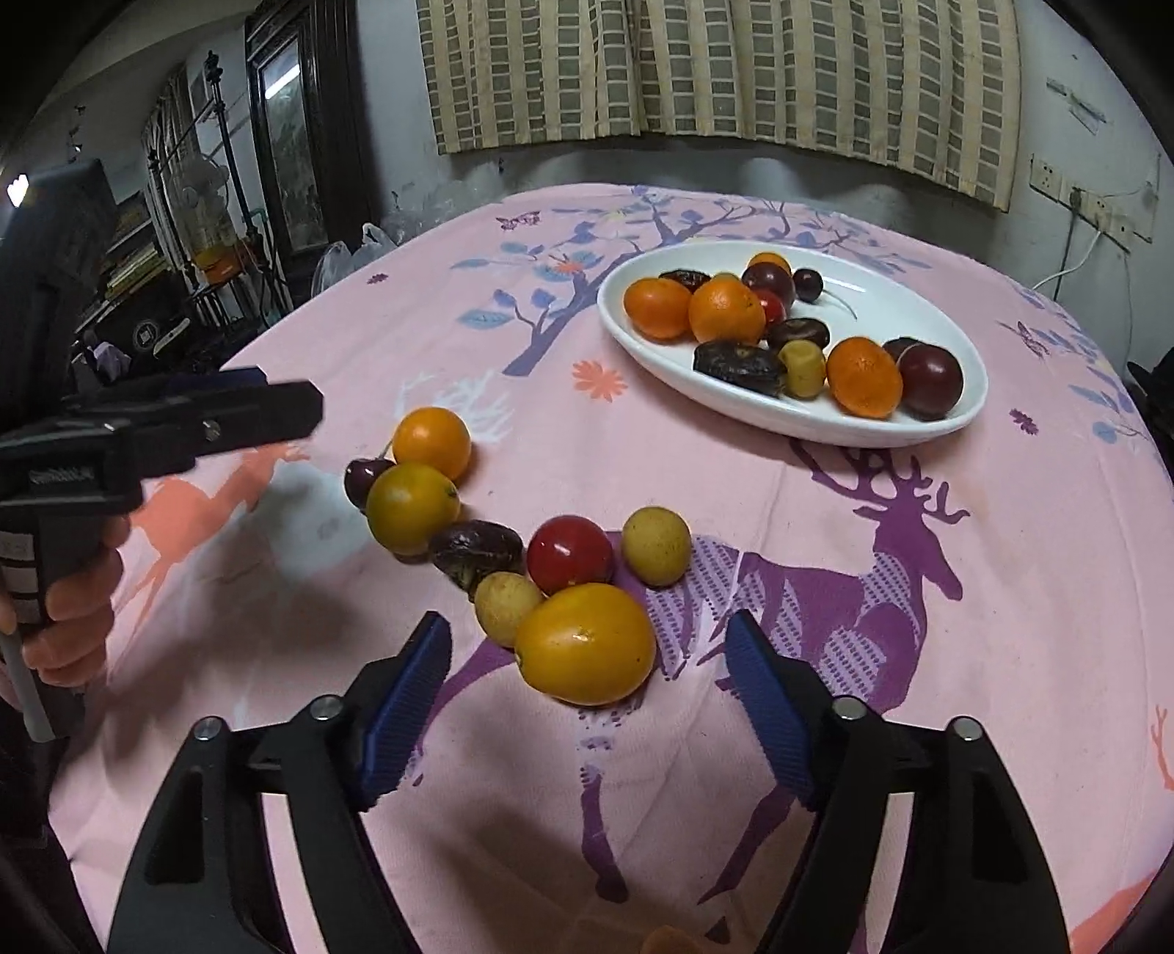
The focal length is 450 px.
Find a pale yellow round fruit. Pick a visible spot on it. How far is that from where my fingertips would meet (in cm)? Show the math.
Where the fingertips would meet: at (593, 624), depth ~ 12.9 cm
Pale yellow round fruit: at (656, 545), depth ~ 15.0 cm
Forward = object depth - fingertip depth = 15.0 - 12.9 = 2.1 cm
Right of the fingertips ~ 2.1 cm
Down from the fingertips ~ -2.1 cm
Straight-line distance = sqrt(forward**2 + right**2 + down**2) = sqrt(2.1**2 + 2.1**2 + (-2.1)**2) = 3.6 cm
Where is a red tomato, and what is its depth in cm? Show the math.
Position in the image: (570, 552)
Edges: (526, 562), (610, 543)
Apparent span = sqrt((610 - 526)**2 + (562 - 543)**2) = 86 px
Real span ~ 2.9 cm
Depth = focal length * real span / apparent span = 450 * 2.9 / 86 = 15.2 cm
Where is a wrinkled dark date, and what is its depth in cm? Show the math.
Position in the image: (475, 549)
Edges: (439, 569), (519, 536)
Apparent span = sqrt((519 - 439)**2 + (569 - 536)**2) = 87 px
Real span ~ 3.1 cm
Depth = focal length * real span / apparent span = 450 * 3.1 / 87 = 16.0 cm
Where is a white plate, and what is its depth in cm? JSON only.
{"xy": [924, 316], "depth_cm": 24.6}
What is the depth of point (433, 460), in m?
0.19
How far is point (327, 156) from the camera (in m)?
0.97
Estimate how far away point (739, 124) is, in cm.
62.5
